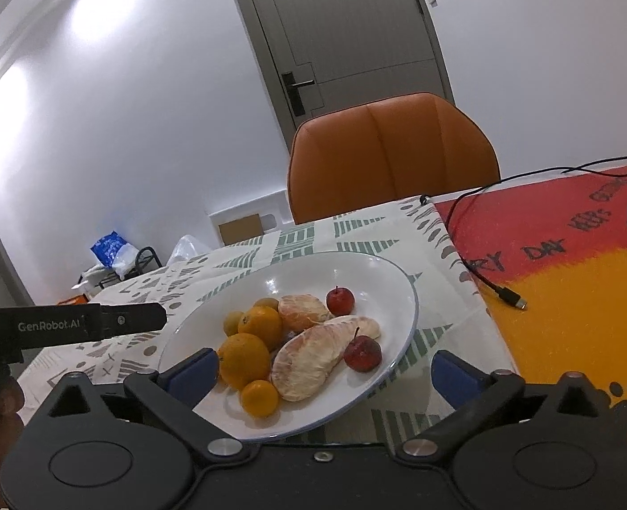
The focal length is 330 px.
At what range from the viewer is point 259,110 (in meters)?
1.564

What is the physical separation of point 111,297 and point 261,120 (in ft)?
4.237

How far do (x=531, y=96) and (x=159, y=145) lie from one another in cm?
177.0

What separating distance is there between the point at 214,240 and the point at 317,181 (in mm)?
1318

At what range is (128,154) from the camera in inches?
66.23

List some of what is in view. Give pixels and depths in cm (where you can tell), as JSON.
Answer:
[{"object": "white plate", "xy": [385, 280], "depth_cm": 25.7}, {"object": "black cable", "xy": [492, 285]}]

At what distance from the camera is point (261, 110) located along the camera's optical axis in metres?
1.563

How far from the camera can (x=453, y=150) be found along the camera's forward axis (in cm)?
67.5

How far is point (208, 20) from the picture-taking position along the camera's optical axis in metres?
1.354

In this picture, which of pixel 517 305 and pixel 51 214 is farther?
pixel 51 214

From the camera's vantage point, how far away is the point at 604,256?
0.752ft

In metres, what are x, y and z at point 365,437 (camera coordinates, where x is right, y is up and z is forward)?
(0.030, -0.106, 0.172)

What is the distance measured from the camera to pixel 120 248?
1.829 meters

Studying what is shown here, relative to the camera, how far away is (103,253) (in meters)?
1.720

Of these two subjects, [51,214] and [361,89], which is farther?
[51,214]

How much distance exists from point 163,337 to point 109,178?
186.9cm

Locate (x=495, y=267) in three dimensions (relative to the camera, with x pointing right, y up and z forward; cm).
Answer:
(17.2, -1.0, 28.2)

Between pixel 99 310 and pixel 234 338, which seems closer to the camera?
pixel 99 310
